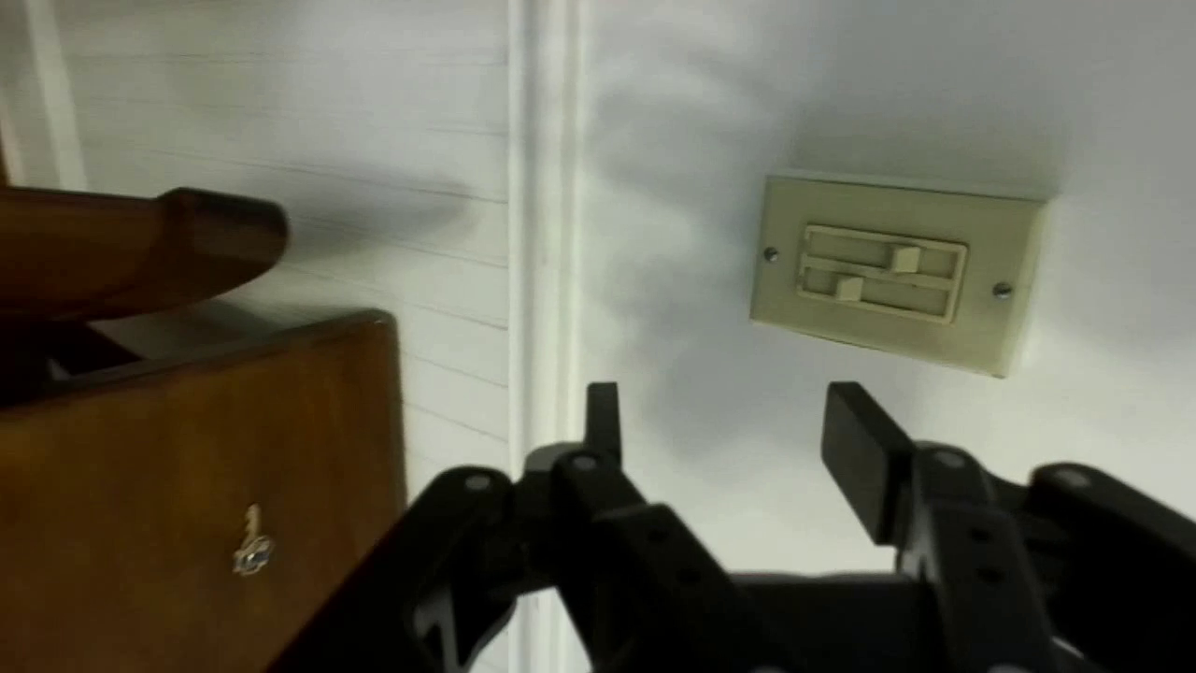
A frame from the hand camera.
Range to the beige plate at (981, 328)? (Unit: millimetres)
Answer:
approximately 277 millimetres
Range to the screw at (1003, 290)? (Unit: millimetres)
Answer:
approximately 270 millimetres
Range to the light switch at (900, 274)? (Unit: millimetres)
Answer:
approximately 287 millimetres
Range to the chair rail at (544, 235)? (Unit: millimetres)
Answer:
approximately 434 millimetres
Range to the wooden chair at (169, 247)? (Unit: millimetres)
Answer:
approximately 235 millimetres
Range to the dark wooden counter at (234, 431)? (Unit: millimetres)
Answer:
approximately 469 millimetres
